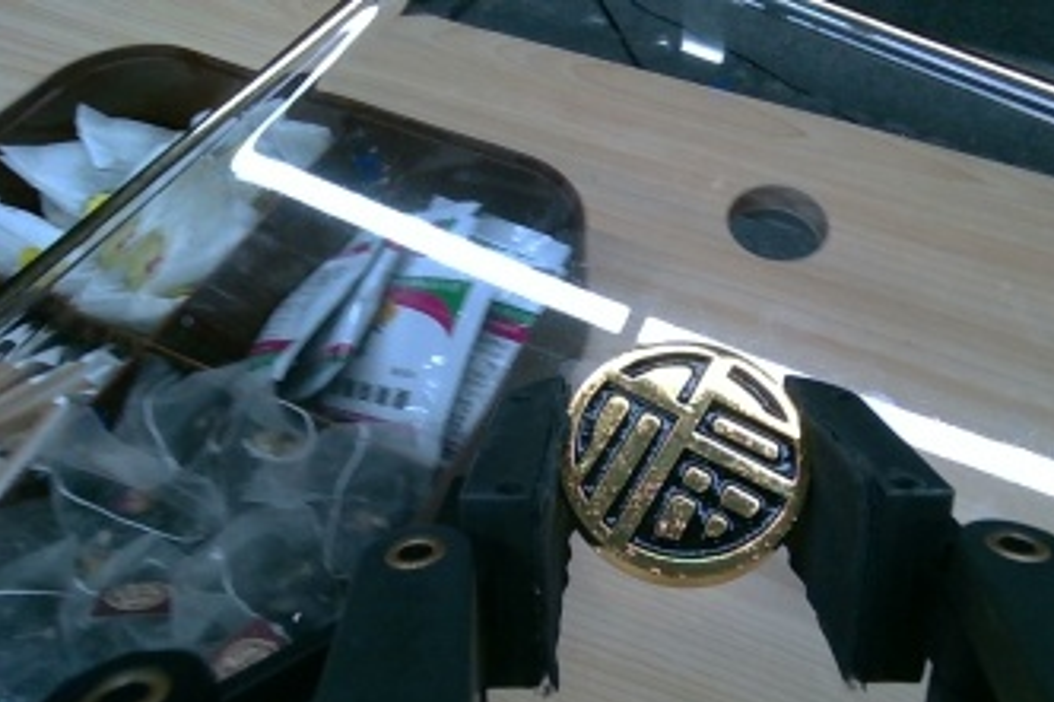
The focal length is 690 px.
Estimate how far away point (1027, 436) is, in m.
0.28
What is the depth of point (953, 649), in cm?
6.9
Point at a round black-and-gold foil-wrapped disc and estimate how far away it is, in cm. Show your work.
Location: (680, 452)
Edge pixels: (684, 344), (684, 582)
Apparent size = 582 - 344 = 238 px
Real size ≈ 3.1 cm
Distance = focal length × real size / apparent size = 690 × 3.1 / 238 = 9.0 cm
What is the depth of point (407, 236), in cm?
27.9
